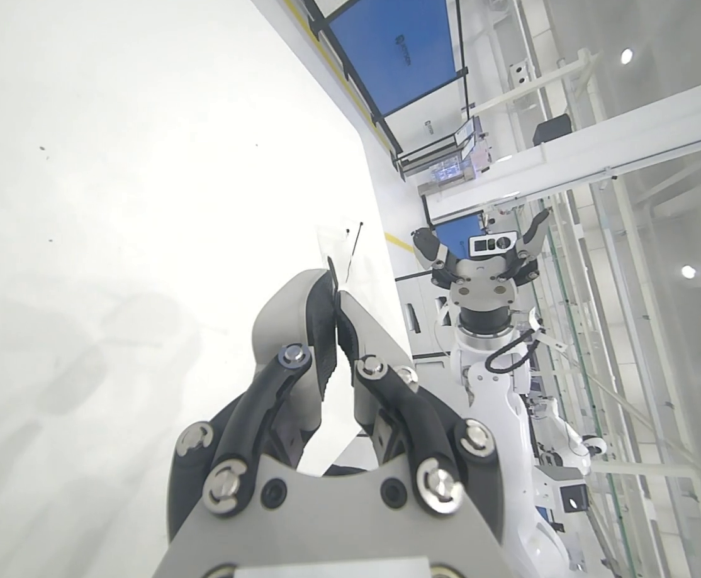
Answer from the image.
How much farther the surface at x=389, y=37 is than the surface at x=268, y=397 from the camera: two hundred fifteen centimetres.
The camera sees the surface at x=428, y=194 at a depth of four hundred thirty-three centimetres.
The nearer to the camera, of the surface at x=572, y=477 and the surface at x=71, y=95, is the surface at x=71, y=95.
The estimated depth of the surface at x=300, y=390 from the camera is nine centimetres.
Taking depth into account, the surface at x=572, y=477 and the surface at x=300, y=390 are three hundred five centimetres apart.
